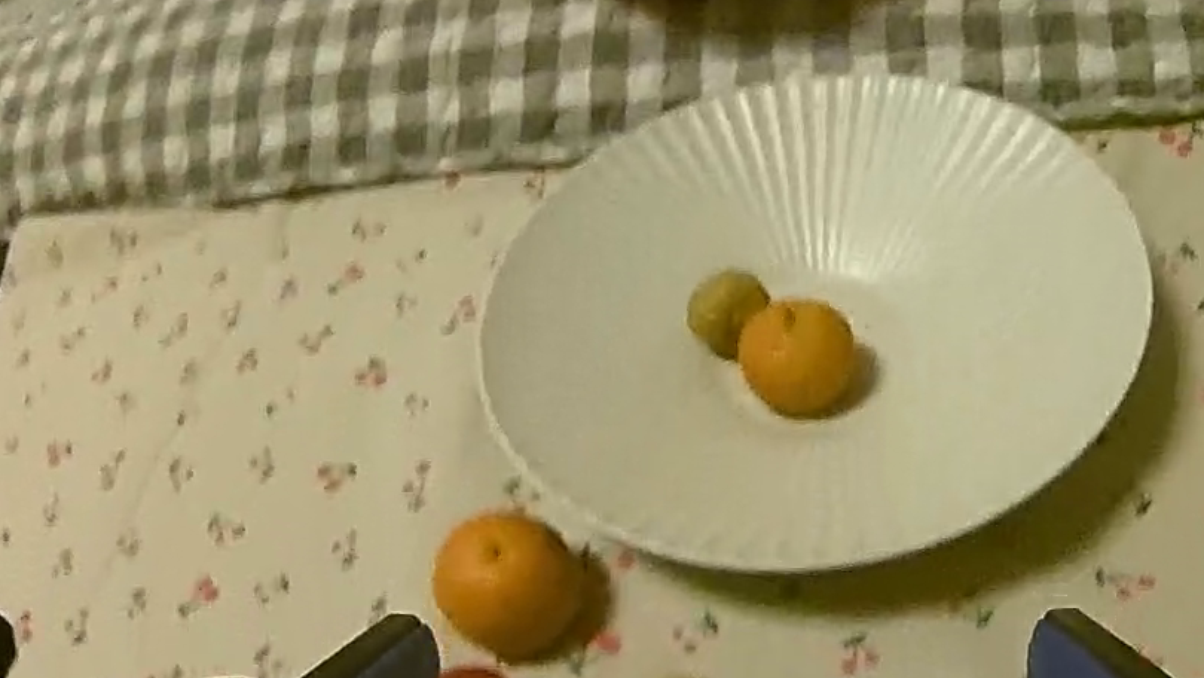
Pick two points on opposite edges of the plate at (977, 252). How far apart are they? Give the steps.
Physical size ≈ 21.1 cm
Edge pixels: (485, 403), (1145, 245)
Size in the image = √((1145 - 485)² + (403 - 245)²) = 679 px
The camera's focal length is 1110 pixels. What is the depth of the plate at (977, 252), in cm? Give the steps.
Depth = focal length × physical size / size in the image = 1110 × 21.1 / 679 = 34.5 cm
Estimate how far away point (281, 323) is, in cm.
44.8
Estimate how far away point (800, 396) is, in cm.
34.6
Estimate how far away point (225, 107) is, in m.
0.497
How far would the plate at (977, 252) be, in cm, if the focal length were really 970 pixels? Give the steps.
Depth = focal length × physical size / size in the image = 970 × 21.1 / 679 = 30.1 cm
